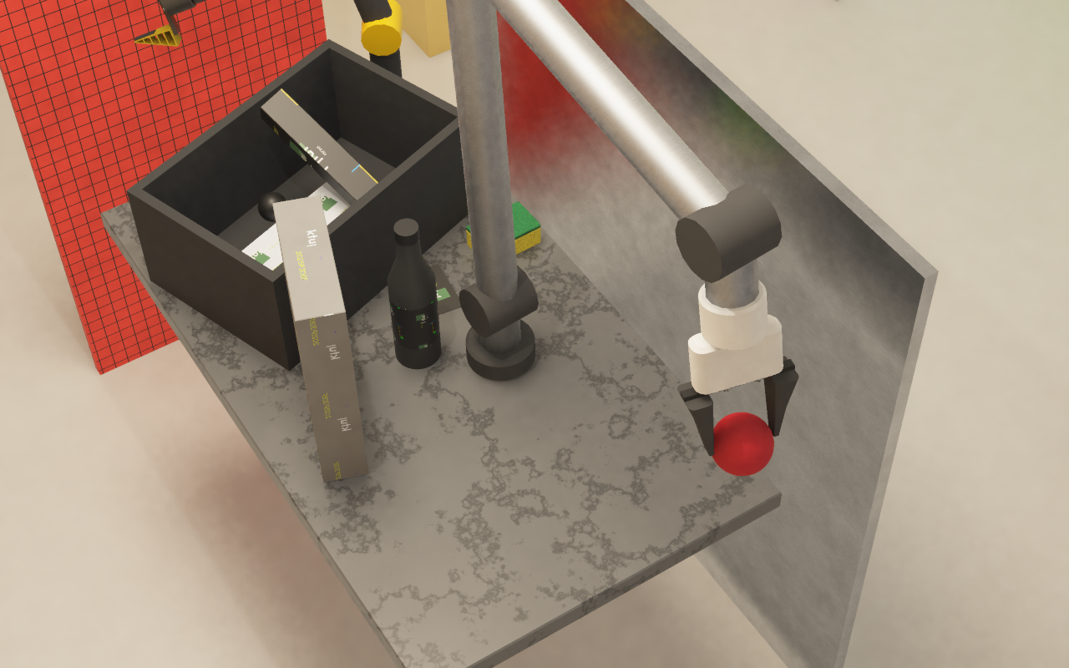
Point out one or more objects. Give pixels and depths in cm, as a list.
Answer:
- ball [742, 443]: 176.8 cm

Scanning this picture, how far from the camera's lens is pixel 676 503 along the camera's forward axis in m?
2.09

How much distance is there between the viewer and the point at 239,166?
2.36m

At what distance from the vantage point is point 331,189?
2322 mm

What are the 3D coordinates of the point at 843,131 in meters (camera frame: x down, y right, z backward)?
(-0.412, 0.629, -3.516)

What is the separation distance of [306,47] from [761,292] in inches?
55.92

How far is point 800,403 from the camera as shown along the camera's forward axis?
230.0 cm

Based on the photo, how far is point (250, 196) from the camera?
94.81 inches

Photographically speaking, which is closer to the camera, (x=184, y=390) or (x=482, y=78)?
(x=482, y=78)

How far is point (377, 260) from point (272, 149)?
254 millimetres

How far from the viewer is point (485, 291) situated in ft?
6.96

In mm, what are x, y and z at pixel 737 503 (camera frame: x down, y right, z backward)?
(205, 245, -2088)

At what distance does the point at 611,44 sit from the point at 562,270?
31.1 cm

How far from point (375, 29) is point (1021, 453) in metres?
1.36

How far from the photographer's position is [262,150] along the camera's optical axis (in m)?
2.38

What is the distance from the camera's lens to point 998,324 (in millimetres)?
3171

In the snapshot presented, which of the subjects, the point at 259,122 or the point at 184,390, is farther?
the point at 184,390

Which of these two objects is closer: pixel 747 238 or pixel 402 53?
pixel 747 238
